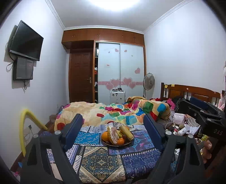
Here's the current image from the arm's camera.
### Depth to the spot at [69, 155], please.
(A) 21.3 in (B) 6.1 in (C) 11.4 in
(C) 11.4 in

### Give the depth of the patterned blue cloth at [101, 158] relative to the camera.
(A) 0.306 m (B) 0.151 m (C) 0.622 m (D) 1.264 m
(A) 0.306 m

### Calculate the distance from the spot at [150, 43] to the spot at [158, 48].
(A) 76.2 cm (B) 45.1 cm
(B) 45.1 cm

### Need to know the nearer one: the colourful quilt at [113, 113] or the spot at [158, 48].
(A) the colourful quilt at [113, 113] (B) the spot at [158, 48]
(A) the colourful quilt at [113, 113]

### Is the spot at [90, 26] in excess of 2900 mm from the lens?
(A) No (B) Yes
(A) No

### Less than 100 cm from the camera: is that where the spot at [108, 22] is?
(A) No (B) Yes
(A) No

